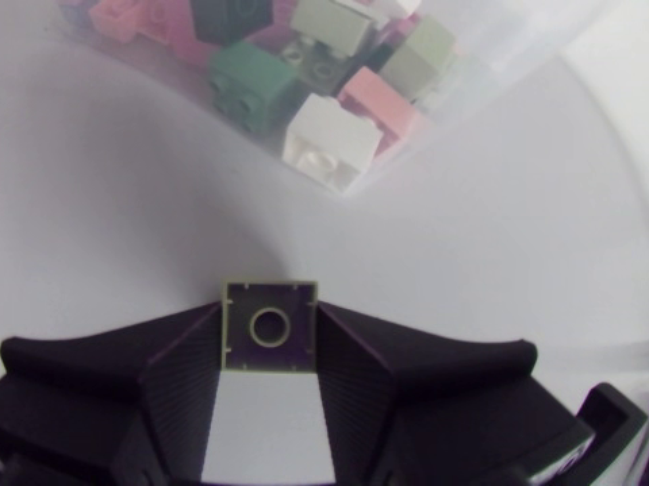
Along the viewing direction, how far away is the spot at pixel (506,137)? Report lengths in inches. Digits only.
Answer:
7.3
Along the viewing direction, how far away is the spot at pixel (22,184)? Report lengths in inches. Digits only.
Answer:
3.8
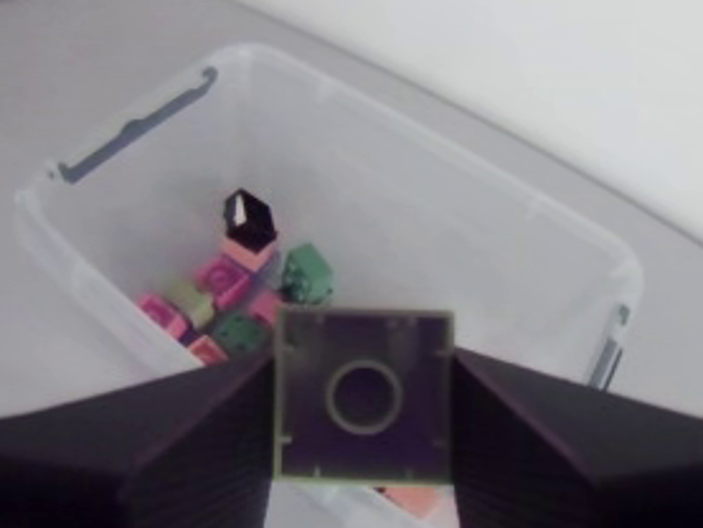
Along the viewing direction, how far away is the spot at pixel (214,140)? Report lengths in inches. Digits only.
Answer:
14.7
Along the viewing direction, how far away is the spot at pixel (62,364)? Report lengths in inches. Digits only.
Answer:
15.3
